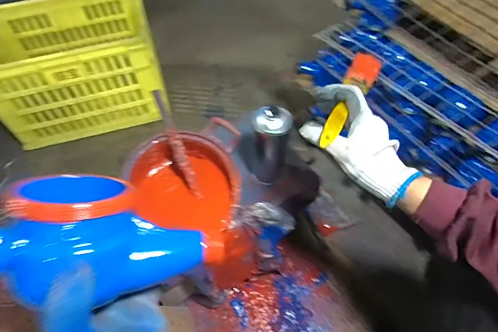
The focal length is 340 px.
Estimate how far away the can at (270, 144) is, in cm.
64.0
